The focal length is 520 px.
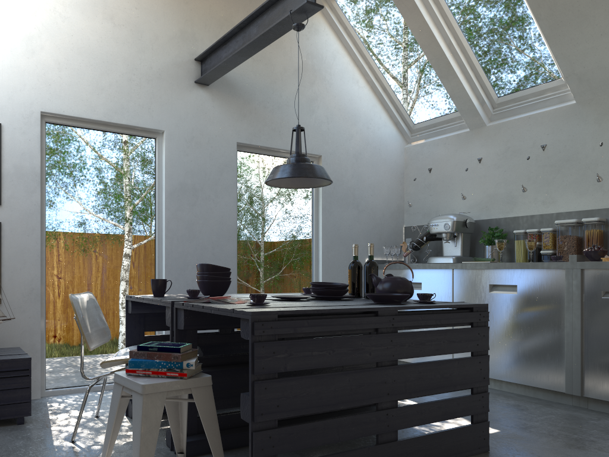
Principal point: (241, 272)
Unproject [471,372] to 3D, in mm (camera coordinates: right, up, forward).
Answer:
(1207, -522, 2722)

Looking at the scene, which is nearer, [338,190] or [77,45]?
[77,45]

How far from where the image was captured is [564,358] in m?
3.79

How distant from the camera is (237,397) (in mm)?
2898

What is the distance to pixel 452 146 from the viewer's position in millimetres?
5242

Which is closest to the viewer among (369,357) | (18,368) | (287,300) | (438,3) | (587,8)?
(369,357)

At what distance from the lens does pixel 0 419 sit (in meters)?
3.29

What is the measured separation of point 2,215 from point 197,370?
87.5 inches

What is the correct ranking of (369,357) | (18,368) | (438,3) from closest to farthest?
(369,357), (18,368), (438,3)

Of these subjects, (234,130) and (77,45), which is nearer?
(77,45)

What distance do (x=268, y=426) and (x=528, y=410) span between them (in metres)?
2.50

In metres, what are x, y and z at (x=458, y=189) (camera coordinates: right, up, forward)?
(2.18, 0.83, 5.19)

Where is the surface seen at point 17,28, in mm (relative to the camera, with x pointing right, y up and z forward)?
(-1594, 1771, 3767)

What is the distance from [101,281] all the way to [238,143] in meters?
1.77

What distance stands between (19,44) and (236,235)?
2234 millimetres

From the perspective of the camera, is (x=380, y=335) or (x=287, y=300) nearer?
(x=380, y=335)

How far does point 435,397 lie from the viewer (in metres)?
4.01

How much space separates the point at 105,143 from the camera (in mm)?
4185

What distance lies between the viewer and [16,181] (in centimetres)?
376

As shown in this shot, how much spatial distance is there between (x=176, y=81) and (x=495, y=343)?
134 inches

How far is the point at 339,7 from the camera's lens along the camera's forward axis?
5.14 meters

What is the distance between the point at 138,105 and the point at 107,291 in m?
1.53

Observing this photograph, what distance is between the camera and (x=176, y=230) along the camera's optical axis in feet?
14.4
